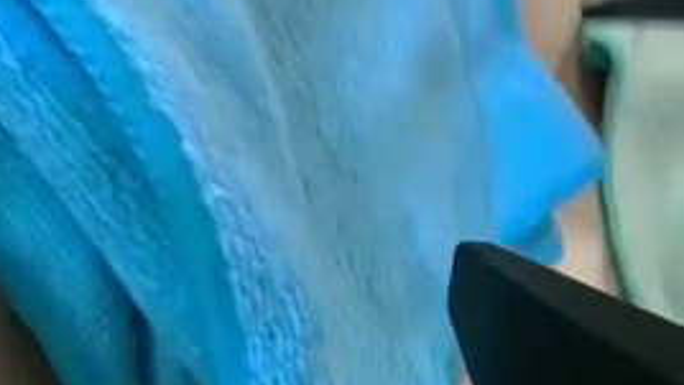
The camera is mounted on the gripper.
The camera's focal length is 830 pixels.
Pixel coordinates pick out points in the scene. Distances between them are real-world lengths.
### The spot at (618, 29) is how far from the spot at (197, 256)? No need to be exact.
About 0.30 meters, straight-line.

### the depth at the spot at (618, 29)? No need to be exact.
Estimated at 0.35 meters.

### Where along the depth axis is the spot at (555, 291), counting from the camera? No need to be exact.
About 0.10 meters.

### Straight-line distance, the spot at (675, 202) to the spot at (24, 309)? No need to be exact.
Roughly 0.35 meters.

### Find the depth of the spot at (149, 230). No need to be exact.
Close to 0.09 meters.

### depth of the spot at (613, 261)
No need to be exact.
About 0.35 meters.

### Estimate, in the real 3D scene, the distance from the spot at (613, 261) to the spot at (555, 291). No need to be exact.
Estimated: 0.27 meters.

